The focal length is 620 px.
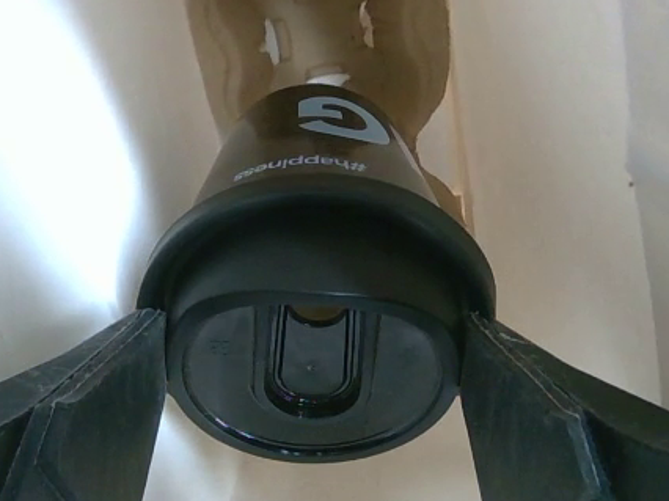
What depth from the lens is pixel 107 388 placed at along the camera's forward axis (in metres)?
0.098

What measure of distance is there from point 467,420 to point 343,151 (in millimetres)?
71

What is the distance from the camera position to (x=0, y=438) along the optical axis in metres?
0.068

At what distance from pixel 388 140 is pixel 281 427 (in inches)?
3.28

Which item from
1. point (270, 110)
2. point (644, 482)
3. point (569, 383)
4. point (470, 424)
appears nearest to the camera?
point (644, 482)

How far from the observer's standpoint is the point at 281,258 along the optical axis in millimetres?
135

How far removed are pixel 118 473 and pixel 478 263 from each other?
0.279 ft

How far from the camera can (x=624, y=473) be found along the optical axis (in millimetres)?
66

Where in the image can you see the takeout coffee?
(311, 308)

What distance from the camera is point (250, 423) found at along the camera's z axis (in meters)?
0.160

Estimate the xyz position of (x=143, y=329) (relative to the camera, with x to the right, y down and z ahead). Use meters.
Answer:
(-0.037, 0.015, 0.120)

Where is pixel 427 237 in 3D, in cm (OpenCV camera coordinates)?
(2.1, -0.3, 14.1)

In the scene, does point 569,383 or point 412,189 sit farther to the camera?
point 412,189

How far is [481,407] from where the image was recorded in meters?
0.121

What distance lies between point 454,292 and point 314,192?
3.9cm

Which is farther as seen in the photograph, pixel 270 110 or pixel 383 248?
pixel 270 110

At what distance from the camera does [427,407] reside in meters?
0.153

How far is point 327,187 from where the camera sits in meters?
0.143
